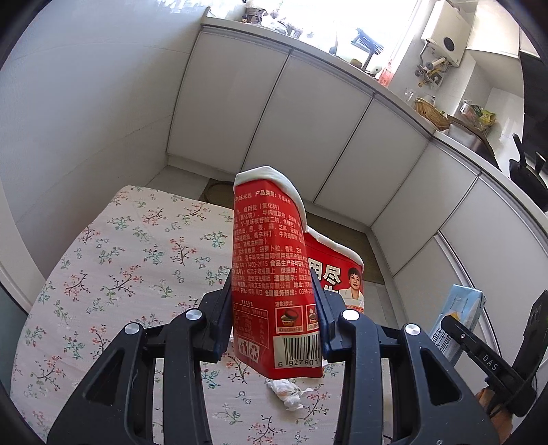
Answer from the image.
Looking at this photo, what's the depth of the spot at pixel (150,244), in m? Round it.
Looks like 0.33 meters.
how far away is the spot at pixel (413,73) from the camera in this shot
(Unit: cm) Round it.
97 centimeters from the camera.
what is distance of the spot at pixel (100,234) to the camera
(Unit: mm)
Around 293 millimeters.
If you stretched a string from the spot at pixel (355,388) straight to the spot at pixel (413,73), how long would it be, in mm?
I'd say 1764 millimeters.
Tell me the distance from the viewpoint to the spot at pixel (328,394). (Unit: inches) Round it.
About 10 inches from the camera.
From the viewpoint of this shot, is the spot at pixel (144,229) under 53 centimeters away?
Yes
